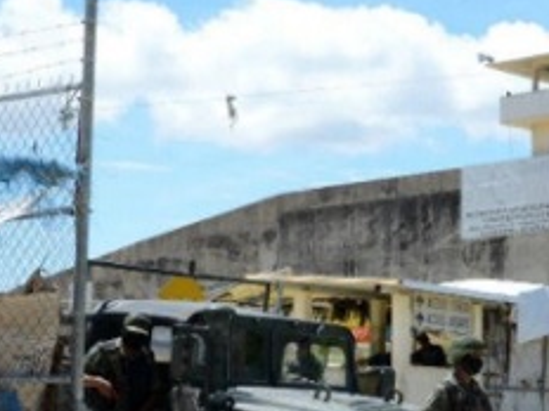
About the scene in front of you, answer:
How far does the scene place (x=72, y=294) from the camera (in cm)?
863

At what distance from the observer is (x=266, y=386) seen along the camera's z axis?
41.2 ft

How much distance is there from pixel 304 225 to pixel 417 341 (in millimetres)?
24544

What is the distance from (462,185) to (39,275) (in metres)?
36.8

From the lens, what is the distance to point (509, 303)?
2459 cm

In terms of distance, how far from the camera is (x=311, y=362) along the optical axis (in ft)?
42.9

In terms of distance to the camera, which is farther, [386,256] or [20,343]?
[386,256]

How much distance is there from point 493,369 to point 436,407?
1451cm

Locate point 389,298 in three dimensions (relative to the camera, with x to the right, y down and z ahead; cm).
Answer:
(170, 138, 2361)

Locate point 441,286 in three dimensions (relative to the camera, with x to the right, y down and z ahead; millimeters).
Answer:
(2500, 1223, 23890)

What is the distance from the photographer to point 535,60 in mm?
46947

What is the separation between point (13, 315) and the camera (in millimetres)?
8370

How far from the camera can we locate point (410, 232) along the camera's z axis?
151ft

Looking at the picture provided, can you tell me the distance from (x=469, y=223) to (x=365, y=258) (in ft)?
12.3

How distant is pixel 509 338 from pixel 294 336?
42.1 ft

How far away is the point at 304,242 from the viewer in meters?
48.1

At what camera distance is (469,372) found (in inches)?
420

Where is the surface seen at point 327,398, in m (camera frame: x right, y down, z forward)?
(0.41, 1.50, 12.43)

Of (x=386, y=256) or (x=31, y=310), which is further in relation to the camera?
(x=386, y=256)

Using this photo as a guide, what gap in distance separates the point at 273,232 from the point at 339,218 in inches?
111
